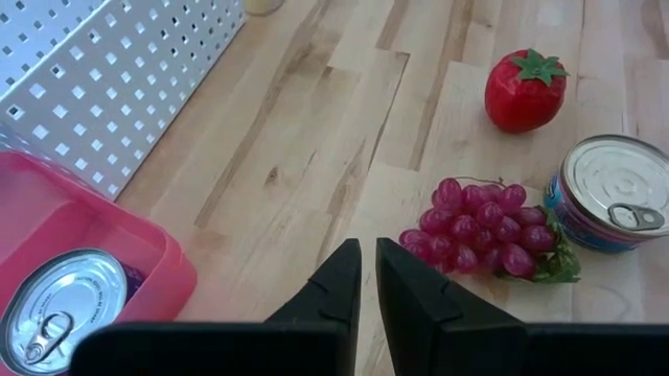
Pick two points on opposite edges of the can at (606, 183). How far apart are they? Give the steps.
True span ≈ 9.2 cm
Edges: (606, 135), (606, 252)
Span in pixels = 252 - 135 = 117 px
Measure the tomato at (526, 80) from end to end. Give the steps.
True span ≈ 7.1 cm
Edges: (516, 133), (533, 50)
Span in pixels = sqrt((533 - 516)^2 + (133 - 50)^2) = 85 px
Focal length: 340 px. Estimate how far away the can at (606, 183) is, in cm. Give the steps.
Depth = focal length * true span / span in pixels = 340 * 9.2 / 117 = 26.7 cm
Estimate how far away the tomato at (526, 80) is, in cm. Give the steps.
Depth = focal length * true span / span in pixels = 340 * 7.1 / 85 = 28.4 cm
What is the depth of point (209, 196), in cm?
30.9
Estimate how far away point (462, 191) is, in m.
0.25
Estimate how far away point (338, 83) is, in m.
0.37
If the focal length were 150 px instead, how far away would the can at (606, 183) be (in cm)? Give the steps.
Depth = focal length * true span / span in pixels = 150 * 9.2 / 117 = 11.8 cm
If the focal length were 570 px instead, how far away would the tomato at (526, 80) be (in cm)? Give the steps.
Depth = focal length * true span / span in pixels = 570 * 7.1 / 85 = 47.6 cm
